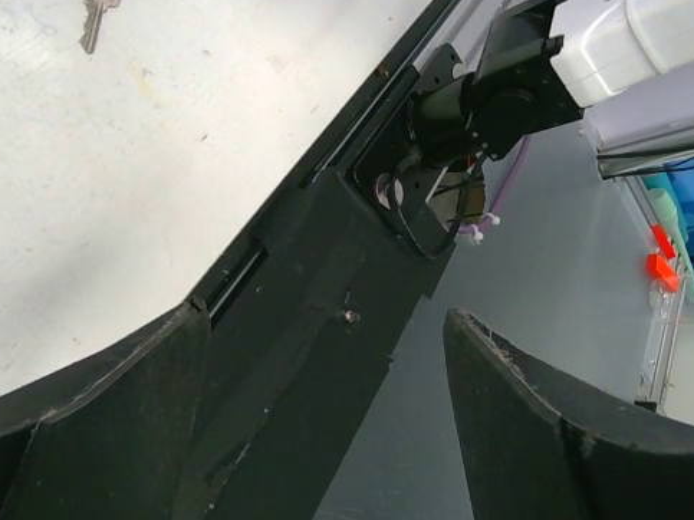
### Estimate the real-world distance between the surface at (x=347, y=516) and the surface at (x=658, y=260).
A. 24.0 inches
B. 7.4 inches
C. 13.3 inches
A

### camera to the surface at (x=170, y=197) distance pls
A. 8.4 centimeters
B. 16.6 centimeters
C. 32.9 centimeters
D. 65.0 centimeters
C

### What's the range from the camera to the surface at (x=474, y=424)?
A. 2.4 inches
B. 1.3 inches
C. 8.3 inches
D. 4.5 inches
D

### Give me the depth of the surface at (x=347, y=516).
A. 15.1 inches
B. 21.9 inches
A

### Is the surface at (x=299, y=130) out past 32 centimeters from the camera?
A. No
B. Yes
B

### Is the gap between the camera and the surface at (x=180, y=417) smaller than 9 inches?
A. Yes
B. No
A

